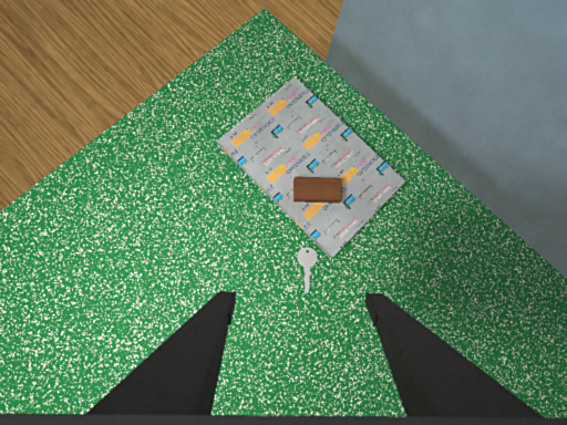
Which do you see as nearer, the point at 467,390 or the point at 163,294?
the point at 467,390

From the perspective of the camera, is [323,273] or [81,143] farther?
[81,143]

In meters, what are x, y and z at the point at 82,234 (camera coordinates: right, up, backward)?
(-0.249, -0.027, -0.373)

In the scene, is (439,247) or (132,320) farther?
(439,247)

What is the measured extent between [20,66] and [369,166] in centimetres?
162.3

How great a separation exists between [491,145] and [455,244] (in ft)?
1.28

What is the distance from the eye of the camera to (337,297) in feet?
1.25

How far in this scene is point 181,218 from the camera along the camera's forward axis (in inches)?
15.22

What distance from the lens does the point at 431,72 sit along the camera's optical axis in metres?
0.64

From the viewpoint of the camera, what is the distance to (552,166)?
0.60 meters

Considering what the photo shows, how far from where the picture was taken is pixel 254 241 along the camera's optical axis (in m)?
0.39

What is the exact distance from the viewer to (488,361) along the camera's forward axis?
0.38 metres

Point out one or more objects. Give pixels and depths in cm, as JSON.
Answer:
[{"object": "key", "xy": [307, 263], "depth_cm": 38.4}, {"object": "block", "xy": [317, 189], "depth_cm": 37.8}, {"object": "book", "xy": [310, 151], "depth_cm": 40.5}]

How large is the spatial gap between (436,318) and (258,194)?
0.28m

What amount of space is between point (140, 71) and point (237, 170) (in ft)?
4.02

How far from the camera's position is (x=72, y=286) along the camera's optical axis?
35.9cm

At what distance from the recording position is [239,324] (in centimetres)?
36.5

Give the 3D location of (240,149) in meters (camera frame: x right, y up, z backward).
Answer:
(-0.056, 0.083, -0.397)
